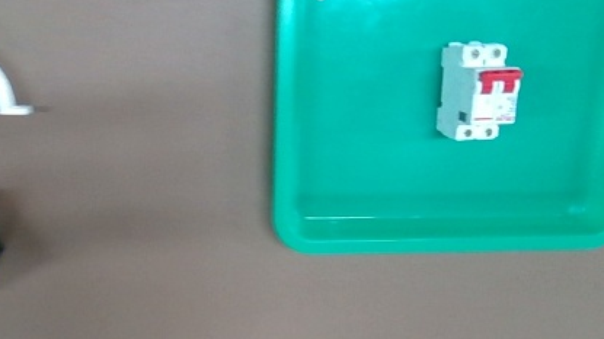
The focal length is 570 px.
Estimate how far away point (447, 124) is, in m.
0.483
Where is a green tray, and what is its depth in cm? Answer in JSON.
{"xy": [368, 179], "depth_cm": 52.2}
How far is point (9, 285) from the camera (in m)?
0.542
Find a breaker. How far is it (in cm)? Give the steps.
Position in the image: (479, 80)
Edges: (476, 139), (483, 44)
Size in pixels = sqrt((483 - 476)^2 + (139 - 44)^2) = 95 px
True size: about 7.5 cm
Distance = focal length * true size / size in pixels = 570 * 7.5 / 95 = 45.0 cm
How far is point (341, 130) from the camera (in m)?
0.507
